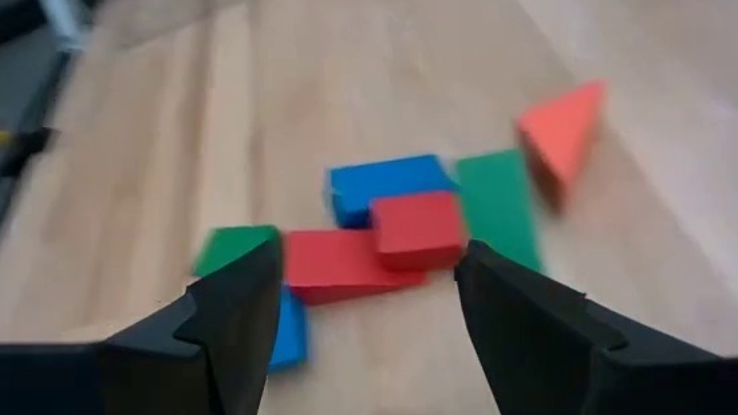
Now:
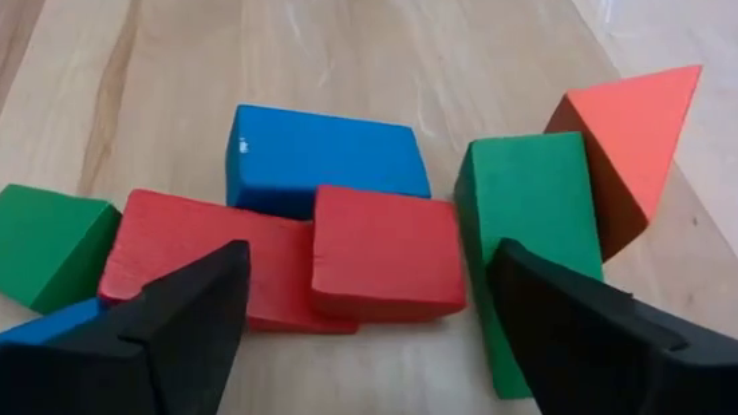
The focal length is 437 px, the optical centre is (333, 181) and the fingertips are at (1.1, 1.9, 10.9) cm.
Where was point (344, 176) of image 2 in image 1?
[397, 191]
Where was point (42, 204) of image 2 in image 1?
[239, 234]
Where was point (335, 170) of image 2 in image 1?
[392, 190]
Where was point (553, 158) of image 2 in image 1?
[505, 164]
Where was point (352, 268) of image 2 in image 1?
[401, 238]
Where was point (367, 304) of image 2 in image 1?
[414, 256]
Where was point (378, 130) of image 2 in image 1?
[414, 161]
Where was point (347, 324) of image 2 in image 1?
[408, 273]
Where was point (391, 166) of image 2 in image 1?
[423, 179]
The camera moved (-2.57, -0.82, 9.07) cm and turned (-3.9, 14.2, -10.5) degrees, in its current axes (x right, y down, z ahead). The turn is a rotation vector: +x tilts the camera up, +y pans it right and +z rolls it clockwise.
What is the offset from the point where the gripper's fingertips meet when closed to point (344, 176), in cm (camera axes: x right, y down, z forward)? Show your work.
Match in image 1: (397, 191)
Lens distortion: small
With the camera's turn undone = (397, 191) rotated by (3.9, -14.2, 10.5) degrees = (289, 163)
Shift in x = 289 - 344 = -55 px
Pixels from centre = 289 - 333 = -44 px
Depth = (focal length · move right - pixels from centre · move ahead) / shift = (437 · (-2.57) - (-44) · 9.07) / (-55) = (-1123.09 - (-399.08)) / (-55) = -724.01 / (-55) = 13.2 cm
Right of the camera = (x - centre x) · depth / focal length = (344 - 333) · 13.2 / 437 = 0.3 cm
Down from the camera = (y - centre y) · depth / focal length = (176 - 181) · 13.2 / 437 = -0.2 cm
Offset = (right, down, depth) - fingertips = (0.3, -0.2, 13.2) - (1.1, 1.9, 10.9) = (-0.8, -2.1, 2.3) cm
Would closing now pinch that exact spot? no
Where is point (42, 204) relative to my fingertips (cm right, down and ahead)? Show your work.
Match in image 1: (239, 234)
Lens distortion: small
With the camera's turn undone = (239, 234) rotated by (3.9, -14.2, 10.5) degrees = (112, 177)
Shift in x = 112 - 42 = 70 px
Pixels from centre = 112 - 333 = -221 px
Depth = (focal length · move right - pixels from centre · move ahead) / shift = (437 · (-2.57) - (-221) · 9.07) / 70 = (-1123.09 - (-2004.47)) / 70 = 881.38 / 70 = 12.6 cm
Right of the camera = (x - centre x) · depth / focal length = (42 - 333) · 12.6 / 437 = -8.4 cm
Down from the camera = (y - centre y) · depth / focal length = (204 - 181) · 12.6 / 437 = 0.7 cm
Offset = (right, down, depth) - fingertips = (-8.4, 0.7, 12.6) - (1.1, 1.9, 10.9) = (-9.5, -1.2, 1.7) cm
Would closing now pinch that exact spot? no
